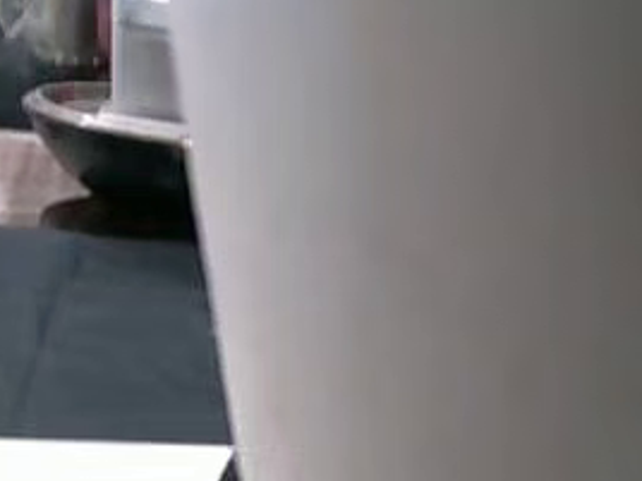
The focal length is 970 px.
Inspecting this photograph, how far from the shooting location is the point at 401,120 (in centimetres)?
4.6

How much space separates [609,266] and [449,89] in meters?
0.01

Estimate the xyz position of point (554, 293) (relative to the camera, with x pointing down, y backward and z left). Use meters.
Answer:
(0.002, -0.045, -0.011)

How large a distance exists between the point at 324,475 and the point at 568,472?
1.5 cm

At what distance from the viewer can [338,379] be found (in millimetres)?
53

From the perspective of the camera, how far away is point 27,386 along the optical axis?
2.000ft

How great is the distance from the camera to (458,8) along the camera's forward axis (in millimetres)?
43

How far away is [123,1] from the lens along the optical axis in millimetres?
920

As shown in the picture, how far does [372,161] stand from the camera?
47 mm

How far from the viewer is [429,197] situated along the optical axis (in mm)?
46

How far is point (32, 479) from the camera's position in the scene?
0.41m

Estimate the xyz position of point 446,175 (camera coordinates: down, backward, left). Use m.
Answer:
(-0.003, -0.045, -0.006)

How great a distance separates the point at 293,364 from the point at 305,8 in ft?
0.06

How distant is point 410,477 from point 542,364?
0.42 inches

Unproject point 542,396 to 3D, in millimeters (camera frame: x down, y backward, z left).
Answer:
(8, -47, -11)

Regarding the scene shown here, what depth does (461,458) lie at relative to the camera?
50mm
